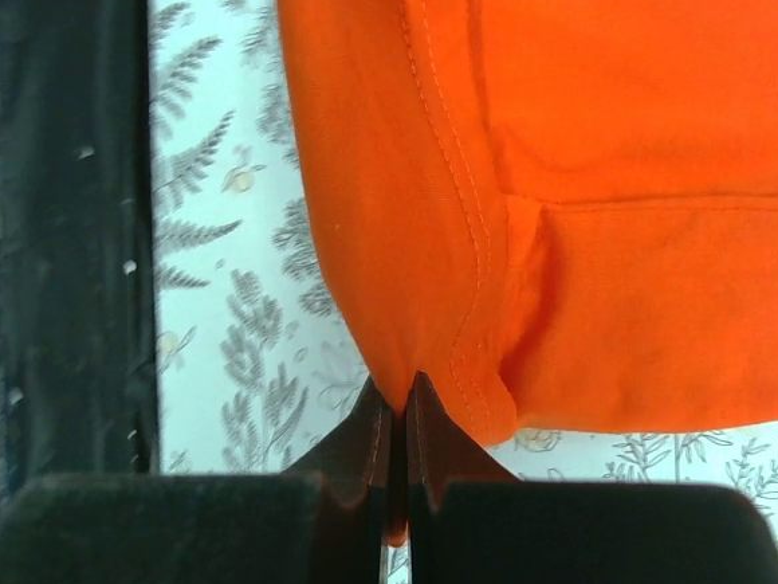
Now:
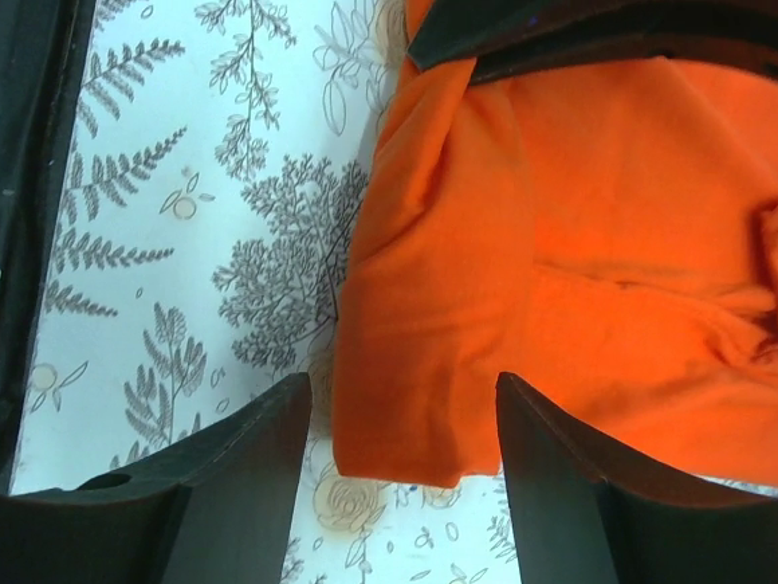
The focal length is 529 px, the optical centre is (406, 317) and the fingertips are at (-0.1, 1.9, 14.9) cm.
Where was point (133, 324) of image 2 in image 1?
[221, 290]
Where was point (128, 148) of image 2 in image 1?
[193, 141]
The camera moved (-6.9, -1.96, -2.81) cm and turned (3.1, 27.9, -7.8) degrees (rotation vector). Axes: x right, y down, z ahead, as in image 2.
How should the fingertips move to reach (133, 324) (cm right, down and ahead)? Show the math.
In image 1: (221, 290)
Lens distortion: small
Without the rotation = (221, 290) rotated by (-3.1, -27.9, 7.8) degrees = (-156, 258)
Shift in x = -156 - 133 = -289 px
Pixels from centre = -156 - 406 = -562 px
Depth = (focal length * move right - pixels from centre * move ahead) / shift = (529 * (-6.9) - (-562) * (-2.81)) / (-289) = (-3650.1 - 1579.22) / (-289) = -5229.32 / (-289) = 18.1 cm
Right of the camera = (x - centre x) * depth / focal length = (133 - 406) * 18.1 / 529 = -9.3 cm
Down from the camera = (y - centre y) * depth / focal length = (324 - 317) * 18.1 / 529 = 0.2 cm
From the fingertips = (right, down, depth) - fingertips = (-9.3, 0.2, 18.1) - (-0.1, 1.9, 14.9) = (-9.2, -1.7, 3.2) cm
If I closed now, would that point be between the fingertips? no
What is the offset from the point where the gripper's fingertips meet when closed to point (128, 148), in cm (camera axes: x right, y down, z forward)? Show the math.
In image 1: (193, 141)
Lens distortion: small
Without the rotation = (193, 141) rotated by (-3.1, -27.9, 7.8) degrees = (-166, 49)
Shift in x = -166 - 128 = -294 px
Pixels from centre = -166 - 406 = -572 px
Depth = (focal length * move right - pixels from centre * move ahead) / shift = (529 * (-6.9) - (-572) * (-2.81)) / (-294) = (-3650.1 - 1607.32) / (-294) = -5257.42 / (-294) = 17.9 cm
Right of the camera ≈ -9.6 cm
Down from the camera ≈ -5.8 cm
From the fingertips = (right, down, depth) - fingertips = (-9.6, -5.8, 17.9) - (-0.1, 1.9, 14.9) = (-9.5, -7.7, 3.0) cm
If I closed now, would that point be between the fingertips? no
